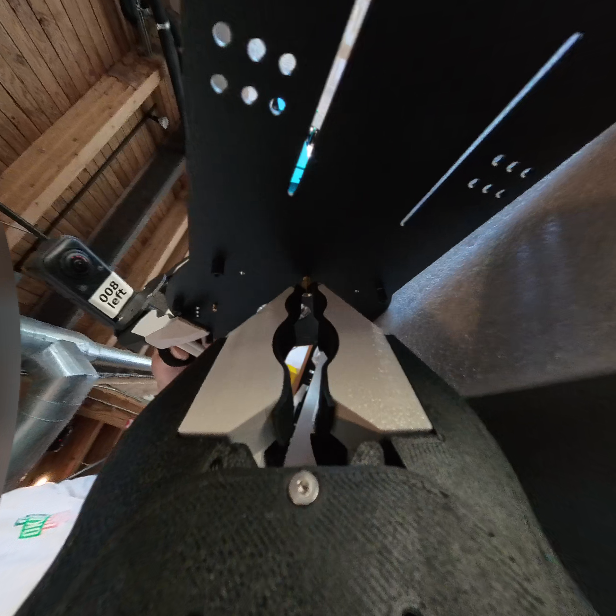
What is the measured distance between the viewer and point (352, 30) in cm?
6.2

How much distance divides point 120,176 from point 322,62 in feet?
13.308

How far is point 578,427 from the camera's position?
2.56 inches

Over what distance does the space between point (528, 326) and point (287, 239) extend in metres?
0.100

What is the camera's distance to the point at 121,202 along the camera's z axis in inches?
125.85

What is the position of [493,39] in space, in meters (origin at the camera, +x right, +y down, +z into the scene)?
(0.047, -0.068, 0.065)

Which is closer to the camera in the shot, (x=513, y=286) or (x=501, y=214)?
(x=513, y=286)

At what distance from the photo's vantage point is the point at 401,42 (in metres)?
0.065

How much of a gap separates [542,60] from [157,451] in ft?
0.461

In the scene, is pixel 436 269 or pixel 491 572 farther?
pixel 436 269

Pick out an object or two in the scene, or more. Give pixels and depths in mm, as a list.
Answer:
- silver metal ventilation duct (60,370): 2096 mm

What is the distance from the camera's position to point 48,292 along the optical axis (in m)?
2.752

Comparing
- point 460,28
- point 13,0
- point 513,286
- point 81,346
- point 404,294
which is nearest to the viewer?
point 460,28

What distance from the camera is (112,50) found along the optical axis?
2.403 metres

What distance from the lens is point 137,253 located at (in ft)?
13.031

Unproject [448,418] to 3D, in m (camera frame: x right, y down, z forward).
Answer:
(0.036, 0.029, 0.067)

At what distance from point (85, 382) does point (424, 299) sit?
300.5 centimetres

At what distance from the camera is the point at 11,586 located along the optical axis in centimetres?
21.8
